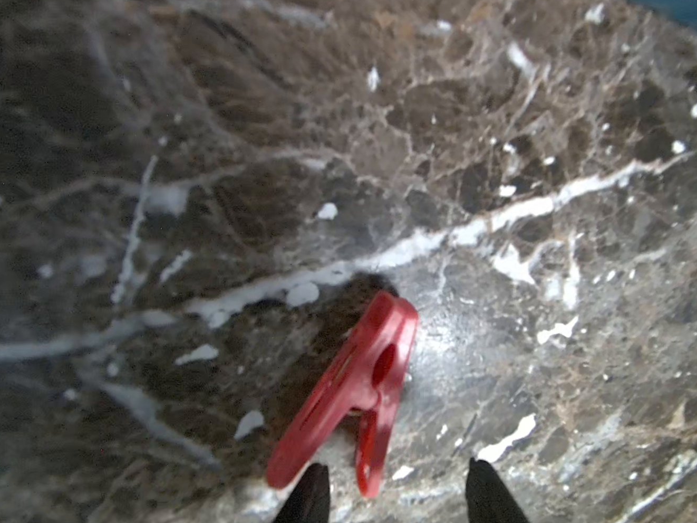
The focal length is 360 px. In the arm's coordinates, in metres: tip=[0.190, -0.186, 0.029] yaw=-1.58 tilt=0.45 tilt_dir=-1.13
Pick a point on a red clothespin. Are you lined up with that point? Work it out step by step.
Red clothespin: at (362, 378)
Going straight down, the gripper lands at: (385, 458)
Error right in the picture ~ -0.006 m
Error up in the picture ~ 0.027 m
Picture right, in the arm's axes = (cos(yaw), sin(yaw)) = (cos(-1.58), sin(-1.58)) = (-0.009, -1.000)
Picture up, in the arm's axes = (-sin(yaw), cos(yaw)) = (1.000, -0.009)
Move = error right * picture right + error up * picture up = -0.006 * (-0.009, -1.000) + 0.027 * (1.000, -0.009) = (0.027, 0.006) m
New position = tip + move = (0.190, -0.186) + (0.027, 0.006) = (0.217, -0.180) m
Length of the move = sqrt(0.027**2 + 0.006**2) = 0.028 m
Lined up (within 0.02 m)? 0.028 >= 0.02, so no
